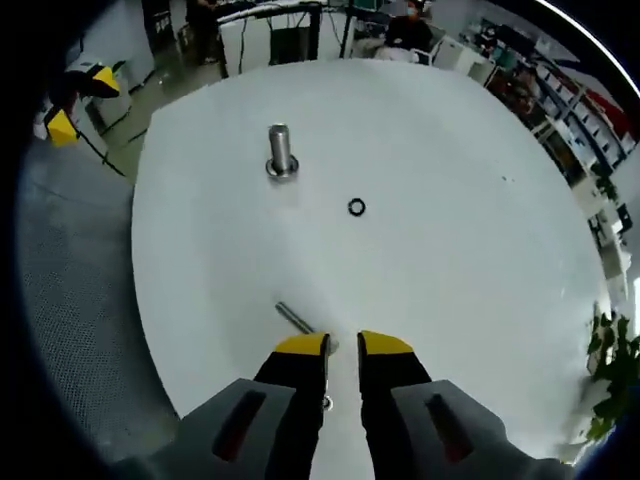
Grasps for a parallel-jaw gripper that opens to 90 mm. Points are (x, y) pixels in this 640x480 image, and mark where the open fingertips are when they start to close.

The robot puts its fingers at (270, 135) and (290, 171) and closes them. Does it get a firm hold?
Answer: Yes

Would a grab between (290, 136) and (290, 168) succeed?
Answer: Yes

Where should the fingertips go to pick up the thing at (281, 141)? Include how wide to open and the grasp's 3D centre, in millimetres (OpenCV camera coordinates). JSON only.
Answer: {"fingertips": [[249, 159], [313, 147]], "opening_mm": 67, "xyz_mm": [-55, -88, 198]}

